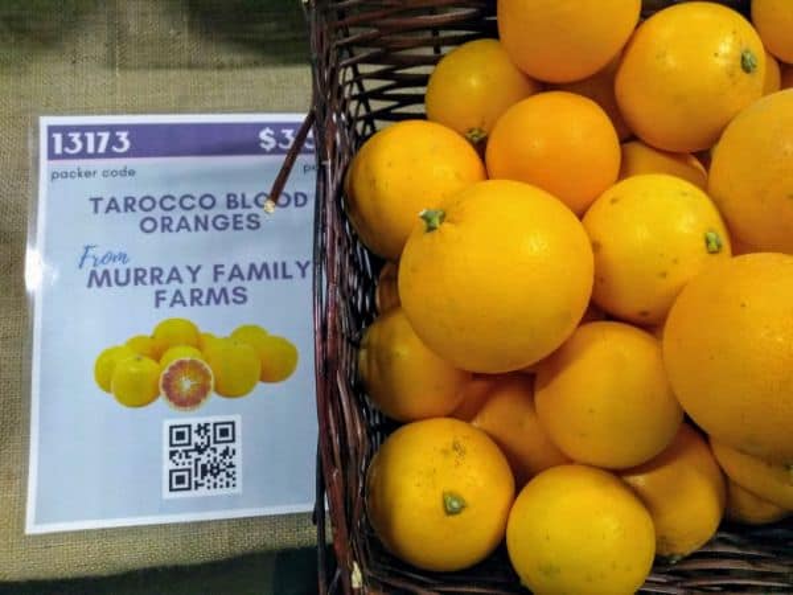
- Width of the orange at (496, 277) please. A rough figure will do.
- 9 centimeters
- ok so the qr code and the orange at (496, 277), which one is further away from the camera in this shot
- The qr code
